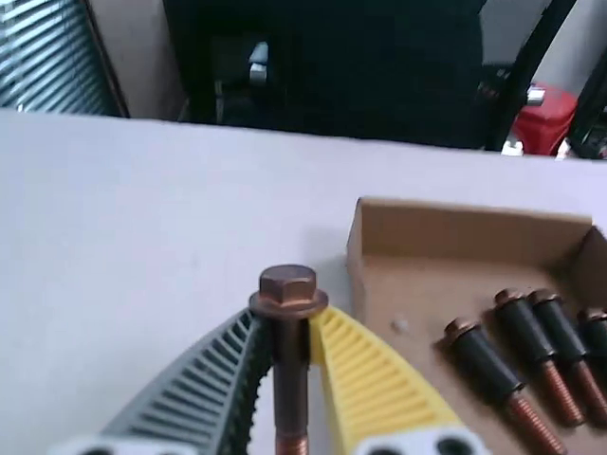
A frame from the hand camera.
Please determine whether the copper bolt at (289,360) is closer to the camera than pixel (389,49). (yes/no) -> yes
I'd like the distance from the camera to pixel (263,183). -> 37.1 cm
Depth to pixel (200,226), please. -> 31.8 cm
For this image, is the camera closer to pixel (110,214) or not, when compared with pixel (533,374)? (yes/no) -> no
depth from camera for pixel (252,254) -> 30.4 cm
